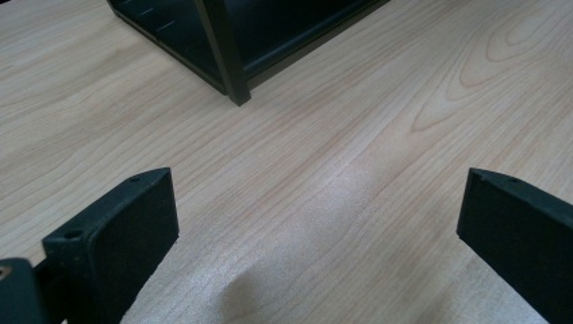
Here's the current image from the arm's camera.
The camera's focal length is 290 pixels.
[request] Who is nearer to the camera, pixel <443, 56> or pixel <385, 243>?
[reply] pixel <385, 243>
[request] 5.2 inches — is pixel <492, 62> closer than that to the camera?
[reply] No.
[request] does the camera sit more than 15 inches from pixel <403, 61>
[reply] No.
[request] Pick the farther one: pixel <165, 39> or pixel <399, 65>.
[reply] Pixel <165, 39> is further.
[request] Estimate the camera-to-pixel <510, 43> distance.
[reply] Maybe 10.6 inches.
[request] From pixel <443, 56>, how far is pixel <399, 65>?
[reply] Best guess: 1.7 inches.
